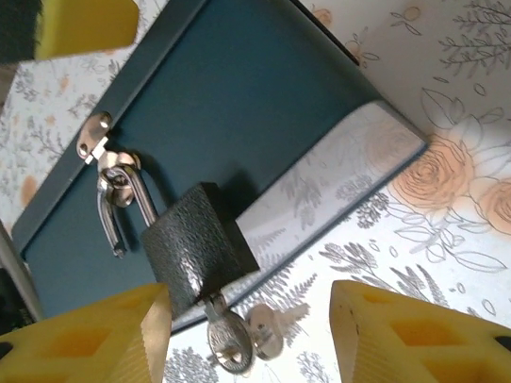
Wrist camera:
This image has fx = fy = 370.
The distance from the fingertips to the silver key located at (229,342) is 17 mm.
The gripper is lined up with the small dark textured padlock located at (196,248) once it moves 15 mm left and 5 mm up.
